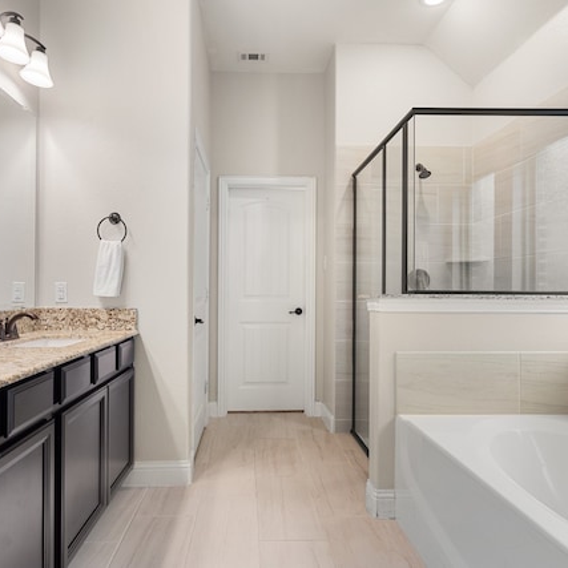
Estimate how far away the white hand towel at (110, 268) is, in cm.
229.5
